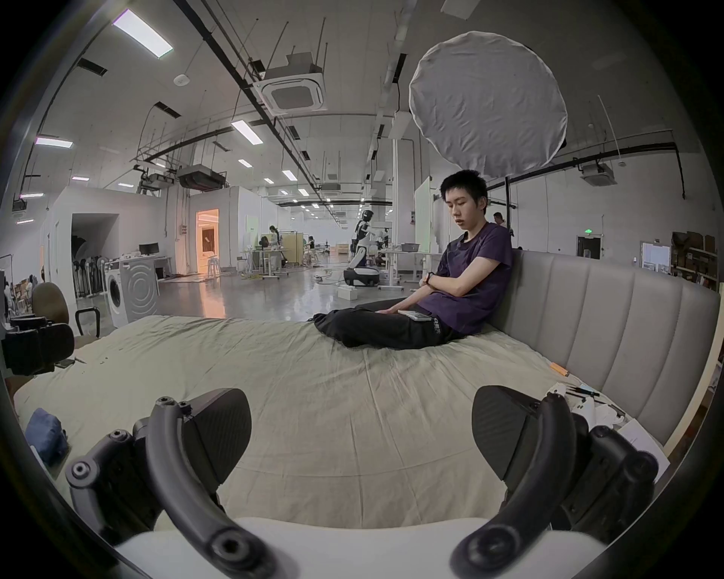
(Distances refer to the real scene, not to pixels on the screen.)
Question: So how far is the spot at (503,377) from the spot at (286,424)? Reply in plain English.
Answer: The segment joining the spot at (503,377) and the spot at (286,424) has a length of 58.0 cm.

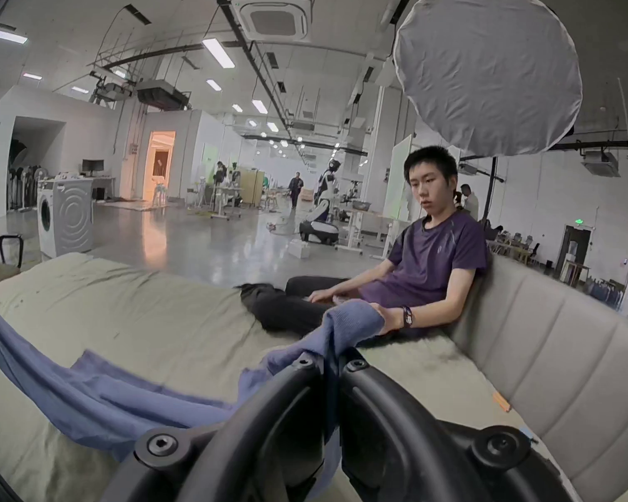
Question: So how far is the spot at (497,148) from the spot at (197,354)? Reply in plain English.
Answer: The segment joining the spot at (497,148) and the spot at (197,354) has a length of 137.7 cm.

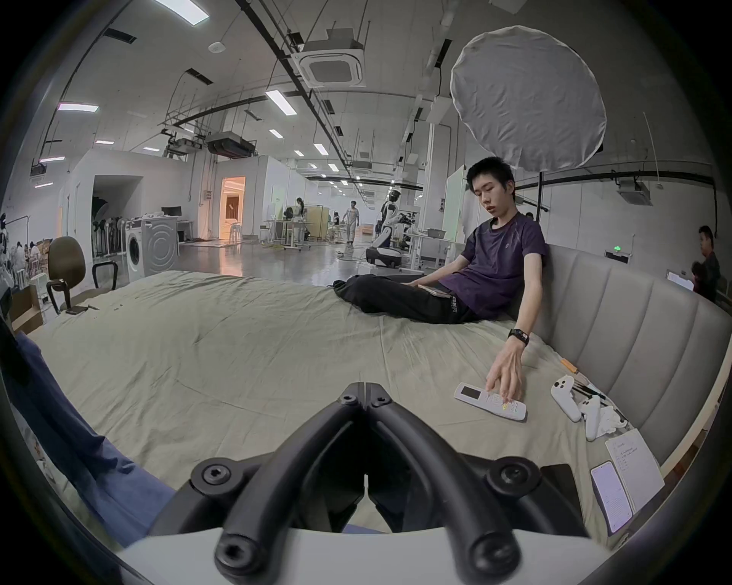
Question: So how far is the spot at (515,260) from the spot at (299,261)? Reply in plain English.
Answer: The segment joining the spot at (515,260) and the spot at (299,261) has a length of 398.9 cm.

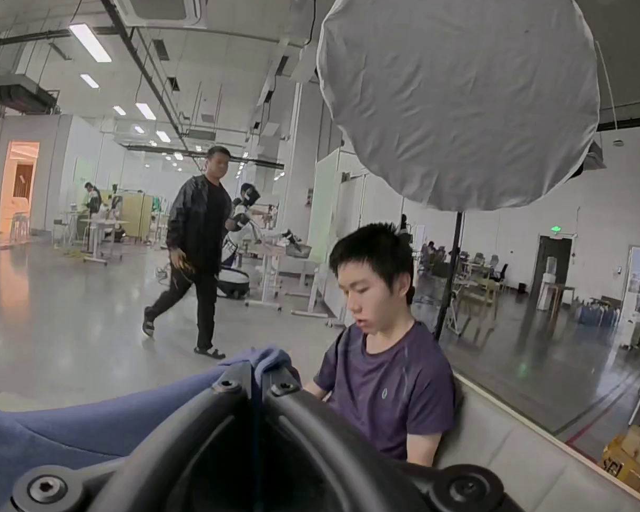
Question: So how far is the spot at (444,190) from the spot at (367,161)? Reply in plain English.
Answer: The segment joining the spot at (444,190) and the spot at (367,161) has a length of 26.8 cm.

